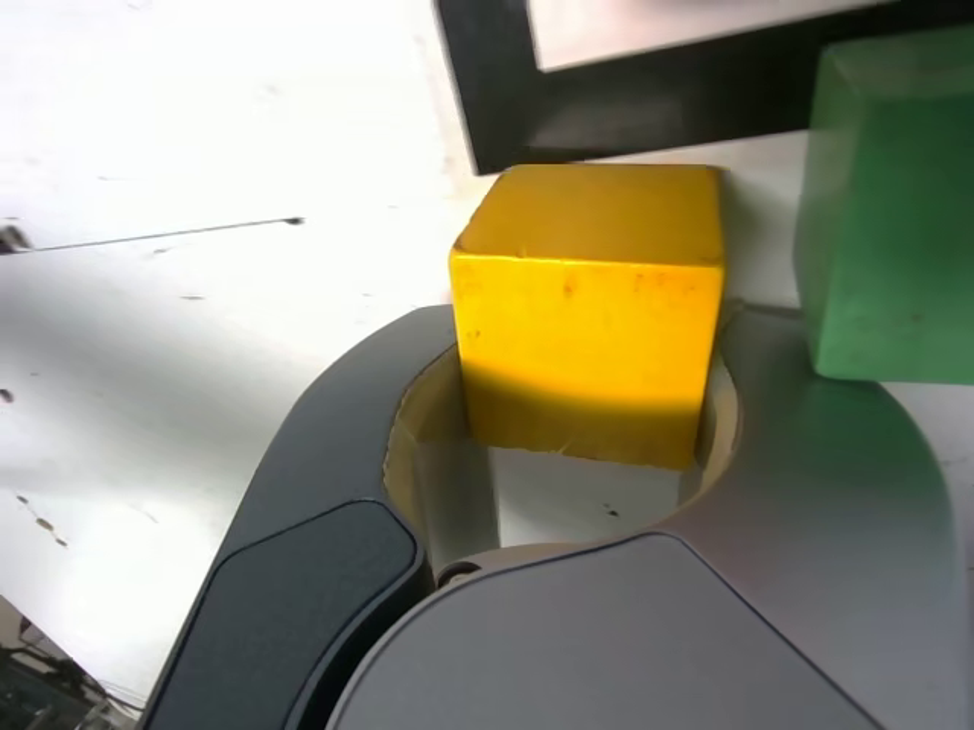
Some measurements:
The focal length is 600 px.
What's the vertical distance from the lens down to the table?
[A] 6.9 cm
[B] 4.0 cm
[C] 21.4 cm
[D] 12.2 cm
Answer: D
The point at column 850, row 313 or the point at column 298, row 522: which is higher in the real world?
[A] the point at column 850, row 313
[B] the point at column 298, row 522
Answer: B
